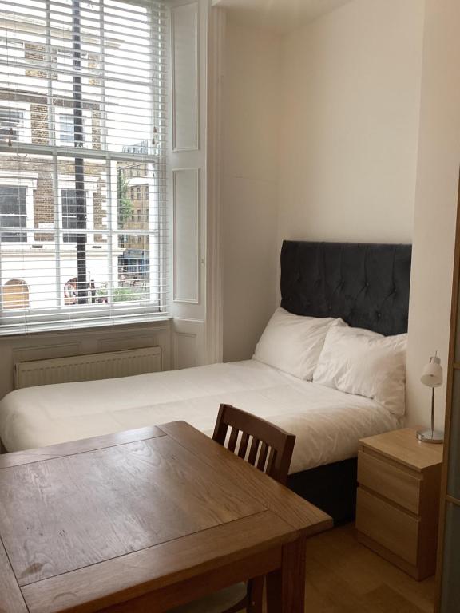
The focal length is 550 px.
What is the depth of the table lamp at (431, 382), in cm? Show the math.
Endpoints: (430, 356), (430, 443)
True size ≈ 37.4 cm
Apparent size = 443 - 356 = 87 px
Depth = focal length * true size / apparent size = 550 * 37.4 / 87 = 236.4 cm
